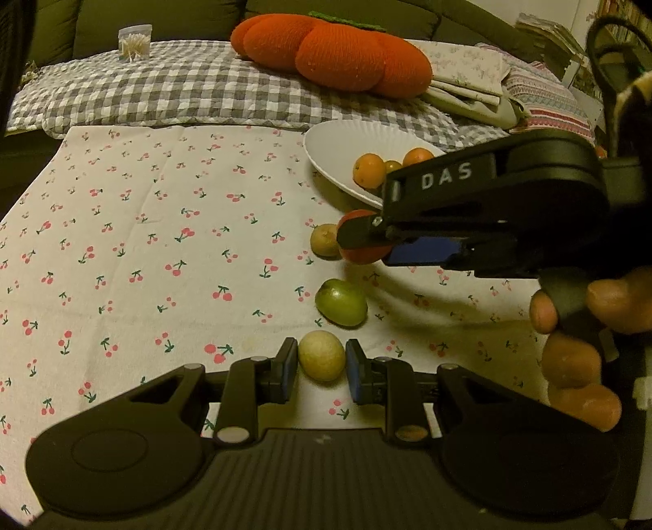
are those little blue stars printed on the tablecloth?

no, they're red cherries

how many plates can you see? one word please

one

For a two-finger grasp, how wide is the green fruit at (341, 303)? Tell me briefly.

37 millimetres, roughly.

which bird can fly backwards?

the hummingbird

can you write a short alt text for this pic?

black gripper jaws surround a small round fruit on a patterned tablecloth, with a sofa behind.

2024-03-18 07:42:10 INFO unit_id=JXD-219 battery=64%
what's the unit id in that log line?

JXD-219

Tell me the distance between the camera and the grey checked blanket at (163, 90). Answer in a sentence.

It's 324 millimetres away.

